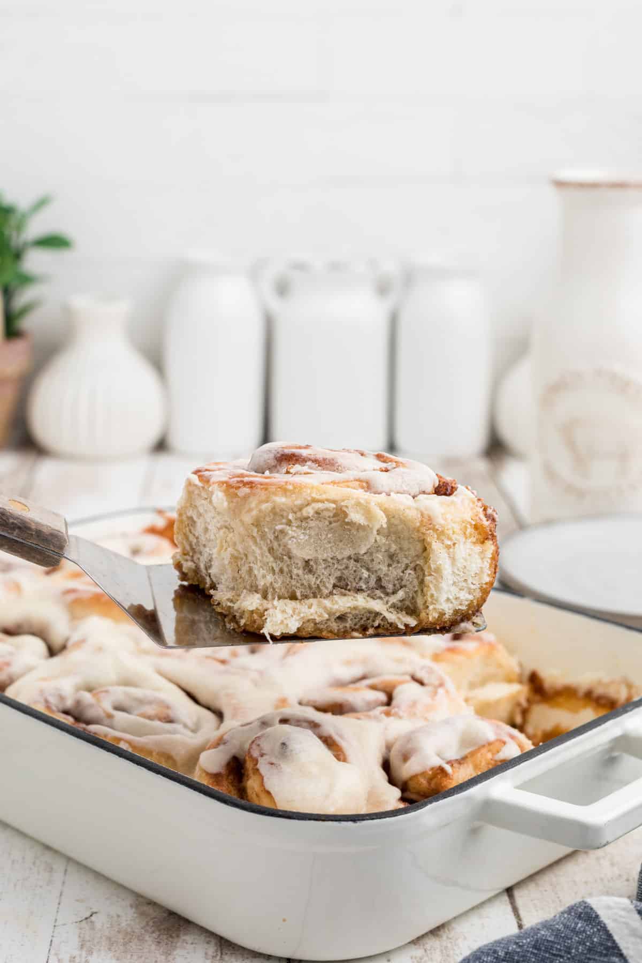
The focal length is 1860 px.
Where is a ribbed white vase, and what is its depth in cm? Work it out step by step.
Location: (96, 389)
Endpoints: (94, 457), (102, 300)
Span in pixels = sqrt((102 - 94)**2 + (457 - 300)**2) = 157 px
Actual span ~ 11.8 cm
Distance from the camera = focal length * actual span / span in pixels = 1860 * 11.8 / 157 = 139.8 cm
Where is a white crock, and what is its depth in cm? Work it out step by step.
Location: (214, 359)
Endpoints: (212, 255), (218, 456)
Span in pixels = sqrt((218 - 212)**2 + (456 - 255)**2) = 201 px
Actual span ~ 15.3 cm
Distance from the camera = focal length * actual span / span in pixels = 1860 * 15.3 / 201 = 141.6 cm
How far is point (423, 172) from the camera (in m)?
1.457
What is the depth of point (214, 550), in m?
0.805
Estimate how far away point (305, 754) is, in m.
0.805
